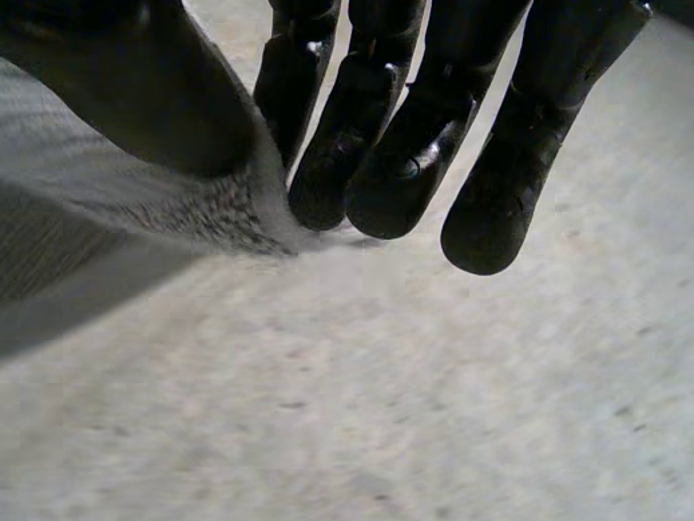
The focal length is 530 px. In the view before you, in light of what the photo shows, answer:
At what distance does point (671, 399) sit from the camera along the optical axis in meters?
0.665

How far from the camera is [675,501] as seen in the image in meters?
0.589

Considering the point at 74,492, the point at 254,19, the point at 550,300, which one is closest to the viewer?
the point at 74,492

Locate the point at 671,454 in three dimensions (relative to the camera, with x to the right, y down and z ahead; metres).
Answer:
(0.374, 0.224, 0.621)

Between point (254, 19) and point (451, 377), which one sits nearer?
point (451, 377)

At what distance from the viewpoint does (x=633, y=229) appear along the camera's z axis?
828mm

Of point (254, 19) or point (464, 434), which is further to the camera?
point (254, 19)

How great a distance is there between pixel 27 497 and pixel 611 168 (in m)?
0.932

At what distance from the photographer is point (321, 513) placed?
51.0 cm

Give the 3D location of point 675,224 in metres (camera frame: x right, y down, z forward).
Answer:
(0.513, -0.056, 0.851)

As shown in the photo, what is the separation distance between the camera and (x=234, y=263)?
65.6 cm

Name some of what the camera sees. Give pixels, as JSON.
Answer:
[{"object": "towel", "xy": [26, 196]}]

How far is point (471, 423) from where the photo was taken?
23.42 inches

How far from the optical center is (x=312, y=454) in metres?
0.540

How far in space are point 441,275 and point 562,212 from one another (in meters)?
0.249

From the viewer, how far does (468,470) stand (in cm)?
56.3

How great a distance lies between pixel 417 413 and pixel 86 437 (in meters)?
0.349

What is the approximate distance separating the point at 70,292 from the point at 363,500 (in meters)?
0.397
